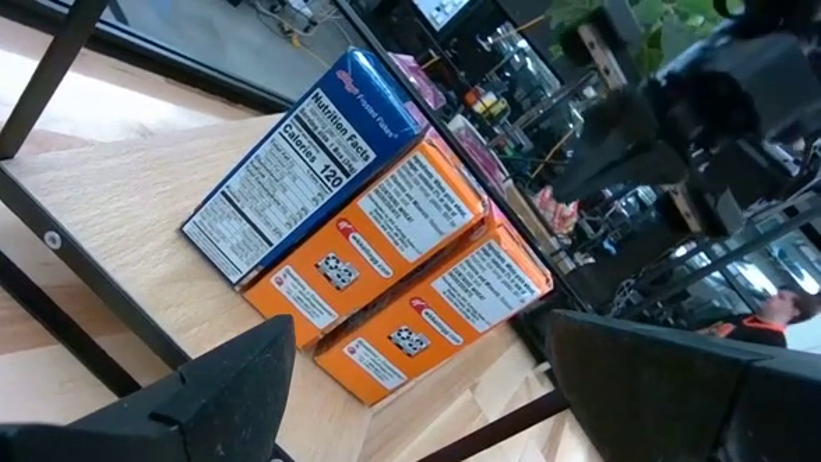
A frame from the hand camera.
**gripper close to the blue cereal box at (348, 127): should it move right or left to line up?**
left

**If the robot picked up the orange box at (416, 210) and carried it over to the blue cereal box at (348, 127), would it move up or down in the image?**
up

